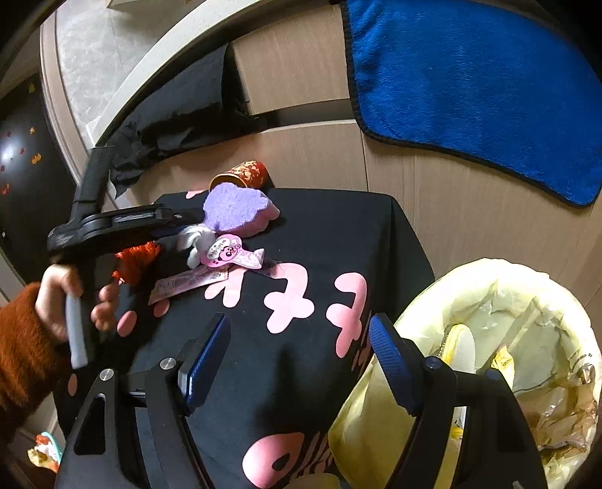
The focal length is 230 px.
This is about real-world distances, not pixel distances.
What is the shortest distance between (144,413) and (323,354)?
0.18 m

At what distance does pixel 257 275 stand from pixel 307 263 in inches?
2.12

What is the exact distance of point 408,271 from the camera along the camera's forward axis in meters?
0.32

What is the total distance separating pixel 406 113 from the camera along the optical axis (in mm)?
198

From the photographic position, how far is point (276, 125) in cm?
30.5

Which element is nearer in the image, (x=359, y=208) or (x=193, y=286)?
(x=193, y=286)

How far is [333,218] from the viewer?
26.6cm

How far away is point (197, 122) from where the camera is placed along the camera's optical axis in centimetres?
29.9

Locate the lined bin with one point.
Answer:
(500, 286)

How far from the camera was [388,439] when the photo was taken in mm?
92

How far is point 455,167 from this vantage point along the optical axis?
0.21m

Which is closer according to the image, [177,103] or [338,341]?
[338,341]

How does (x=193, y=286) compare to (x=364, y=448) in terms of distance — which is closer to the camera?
(x=364, y=448)

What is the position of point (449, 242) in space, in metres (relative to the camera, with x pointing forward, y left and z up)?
(0.285, -0.217, 0.019)

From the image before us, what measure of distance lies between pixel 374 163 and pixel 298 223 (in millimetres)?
126

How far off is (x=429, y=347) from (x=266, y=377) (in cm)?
11.9

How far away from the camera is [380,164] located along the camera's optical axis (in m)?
0.27

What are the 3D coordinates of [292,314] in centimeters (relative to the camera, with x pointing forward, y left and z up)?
(19.1, 0.6, -4.9)
